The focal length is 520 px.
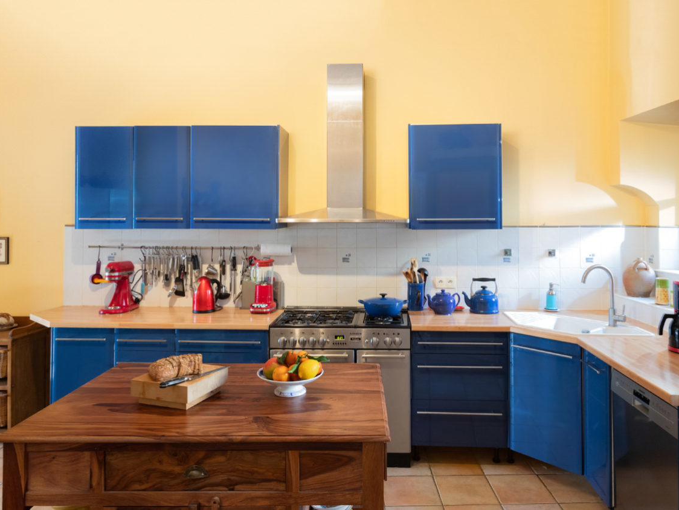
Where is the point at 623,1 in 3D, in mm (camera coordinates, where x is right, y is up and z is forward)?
(1953, 1739, 3454)

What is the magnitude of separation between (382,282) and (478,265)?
0.72m

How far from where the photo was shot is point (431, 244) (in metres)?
3.82

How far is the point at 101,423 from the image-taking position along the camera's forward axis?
165cm

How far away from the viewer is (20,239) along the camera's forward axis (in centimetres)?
409

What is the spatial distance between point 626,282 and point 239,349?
267 centimetres

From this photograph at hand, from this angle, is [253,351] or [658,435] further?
[253,351]

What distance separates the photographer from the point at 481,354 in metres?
3.16

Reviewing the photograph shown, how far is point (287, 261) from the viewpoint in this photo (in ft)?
12.8

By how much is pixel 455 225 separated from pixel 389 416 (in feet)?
4.33

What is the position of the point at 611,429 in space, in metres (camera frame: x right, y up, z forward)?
(1.31, -0.84, 2.43)

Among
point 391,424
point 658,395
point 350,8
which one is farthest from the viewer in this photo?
point 350,8

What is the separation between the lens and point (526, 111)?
3.76 metres

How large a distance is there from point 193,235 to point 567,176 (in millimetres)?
2837

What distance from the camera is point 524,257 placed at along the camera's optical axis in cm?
377

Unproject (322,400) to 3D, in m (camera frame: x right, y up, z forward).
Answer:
(-0.06, -0.52, 1.83)

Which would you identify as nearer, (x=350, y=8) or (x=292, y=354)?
(x=292, y=354)

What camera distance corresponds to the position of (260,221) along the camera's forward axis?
11.6 ft

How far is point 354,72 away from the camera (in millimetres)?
3717

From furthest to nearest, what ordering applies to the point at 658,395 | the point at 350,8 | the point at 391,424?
the point at 350,8 → the point at 391,424 → the point at 658,395

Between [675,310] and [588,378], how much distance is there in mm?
556

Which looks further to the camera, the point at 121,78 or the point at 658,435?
the point at 121,78

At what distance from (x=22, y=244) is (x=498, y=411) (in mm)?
3697
